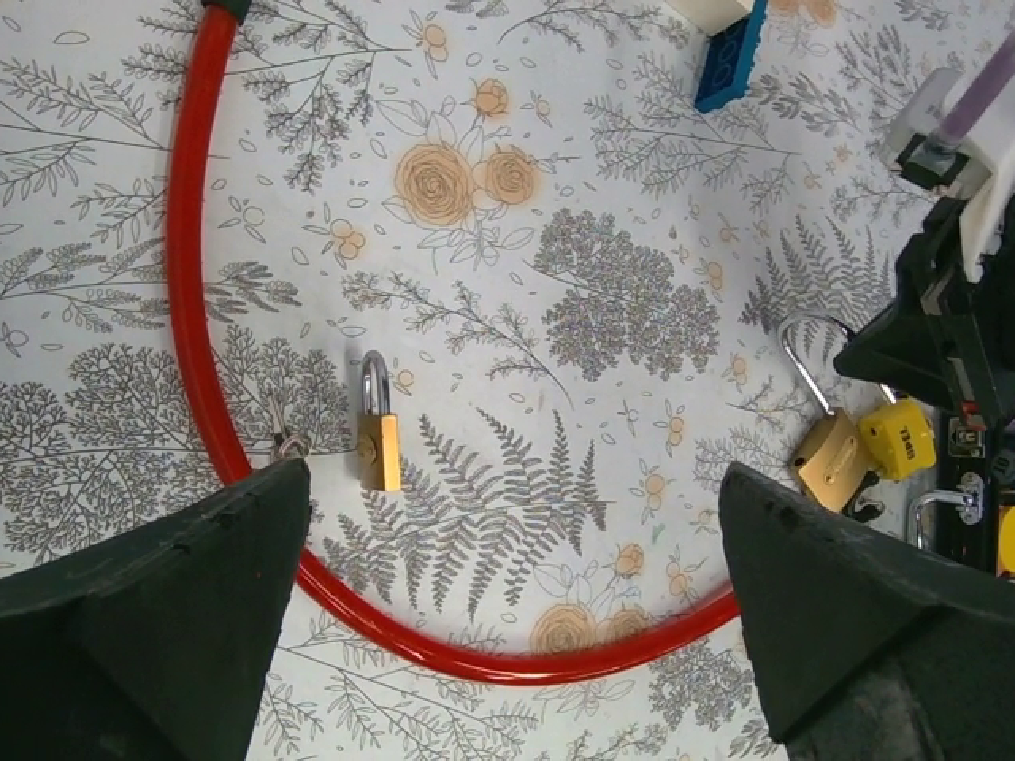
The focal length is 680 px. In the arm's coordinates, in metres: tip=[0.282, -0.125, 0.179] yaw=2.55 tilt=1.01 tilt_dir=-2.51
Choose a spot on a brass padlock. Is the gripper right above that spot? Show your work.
Brass padlock: at (378, 424)
Going straight down, the gripper lands at: (325, 446)
Error right in the image ~ 0.014 m
Error up in the image ~ 0.011 m
Image right, in the arm's axes = (cos(yaw), sin(yaw)) = (cos(2.55), sin(2.55)) = (-0.830, 0.558)
Image up, in the arm's axes = (-sin(yaw), cos(yaw)) = (-0.558, -0.830)
Move = error right * image right + error up * image up = 0.014 * (-0.830, 0.558) + 0.011 * (-0.558, -0.830) = (-0.018, -0.001) m
Target = tip + move = (0.282, -0.125) + (-0.018, -0.001) = (0.264, -0.126) m
Length of the move = sqrt((-0.018)**2 + (-0.001)**2) = 0.018 m
Lined up (within 0.02 m)? 0.018 < 0.02, so yes
